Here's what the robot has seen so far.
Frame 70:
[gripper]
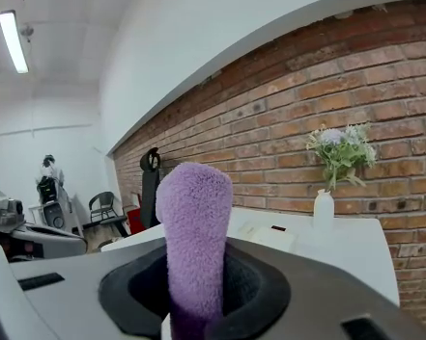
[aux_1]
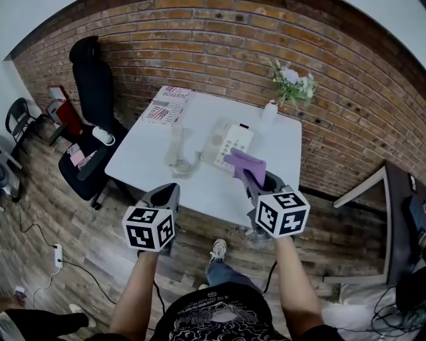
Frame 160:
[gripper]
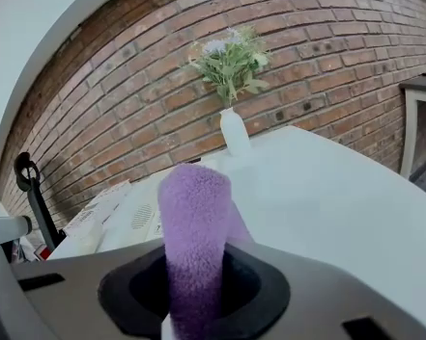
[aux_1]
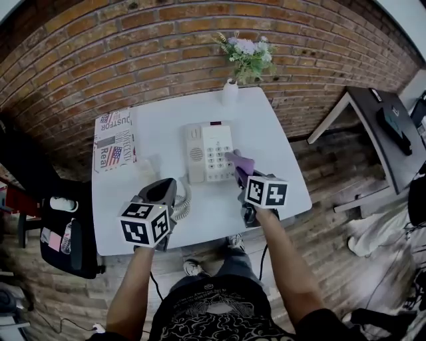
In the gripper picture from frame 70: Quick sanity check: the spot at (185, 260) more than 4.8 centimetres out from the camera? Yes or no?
yes
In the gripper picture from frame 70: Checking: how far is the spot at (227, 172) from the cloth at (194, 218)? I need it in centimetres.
approx 68.5 centimetres
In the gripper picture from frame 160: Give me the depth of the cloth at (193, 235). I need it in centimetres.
That's 6.5 centimetres.
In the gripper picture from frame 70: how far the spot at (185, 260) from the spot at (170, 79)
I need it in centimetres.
87.8 centimetres
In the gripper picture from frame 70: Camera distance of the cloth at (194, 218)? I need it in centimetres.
The camera is 6.7 centimetres from the cloth at (194, 218).
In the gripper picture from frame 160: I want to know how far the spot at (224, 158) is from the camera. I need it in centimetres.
42.5 centimetres from the camera.
